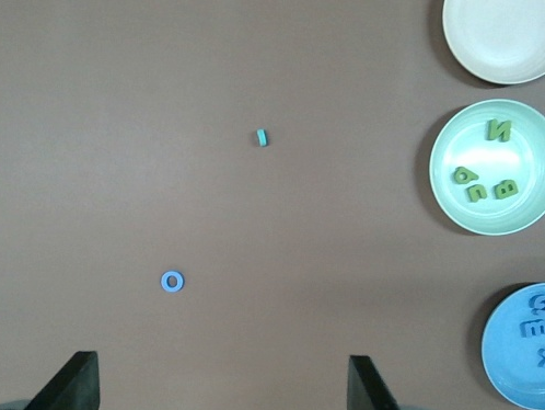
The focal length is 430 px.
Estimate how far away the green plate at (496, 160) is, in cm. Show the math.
Actual size ≈ 19.7 cm
Edges: (497, 100), (497, 235)
Size in pixels = 235 - 100 = 135 px
Distance from the camera = focal length * actual size / size in pixels = 430 * 19.7 / 135 = 62.7 cm
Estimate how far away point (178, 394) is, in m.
0.662
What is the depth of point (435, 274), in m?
0.651
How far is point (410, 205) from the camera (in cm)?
64.5
